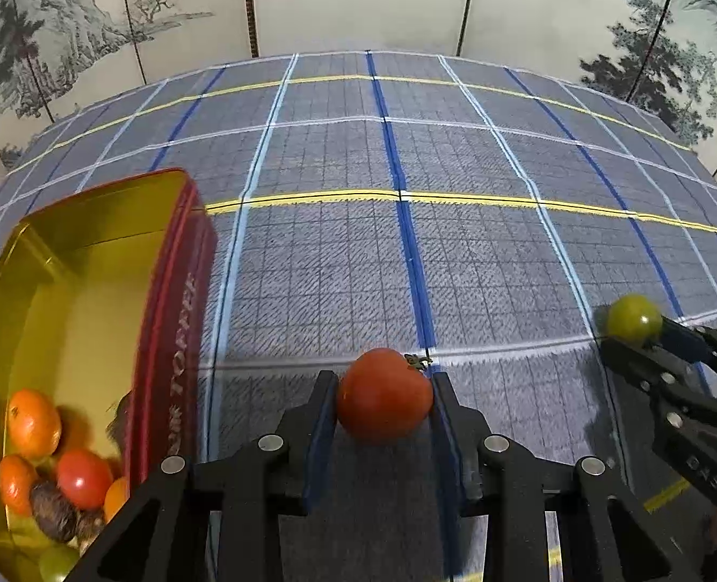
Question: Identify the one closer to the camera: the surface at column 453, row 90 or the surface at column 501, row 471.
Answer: the surface at column 501, row 471

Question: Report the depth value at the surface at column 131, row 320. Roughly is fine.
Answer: approx. 16 cm

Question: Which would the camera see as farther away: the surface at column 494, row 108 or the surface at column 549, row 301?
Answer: the surface at column 494, row 108

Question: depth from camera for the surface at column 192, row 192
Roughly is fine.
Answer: approx. 15 cm

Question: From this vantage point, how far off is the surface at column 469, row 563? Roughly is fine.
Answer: approx. 10 cm

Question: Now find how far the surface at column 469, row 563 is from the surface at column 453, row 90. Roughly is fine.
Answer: approx. 41 cm

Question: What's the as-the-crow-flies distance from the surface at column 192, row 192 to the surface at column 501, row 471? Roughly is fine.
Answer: approx. 17 cm

